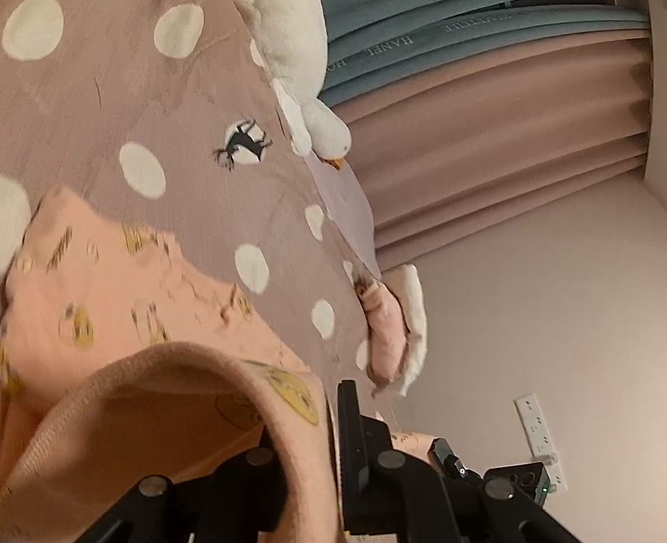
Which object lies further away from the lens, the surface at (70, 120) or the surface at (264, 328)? the surface at (264, 328)
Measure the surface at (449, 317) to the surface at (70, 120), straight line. 1.5 m
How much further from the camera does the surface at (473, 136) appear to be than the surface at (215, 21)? 1.0 m
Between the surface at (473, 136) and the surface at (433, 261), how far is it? 0.7 m
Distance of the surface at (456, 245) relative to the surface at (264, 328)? 1.5 m
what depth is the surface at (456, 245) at 1.7 m
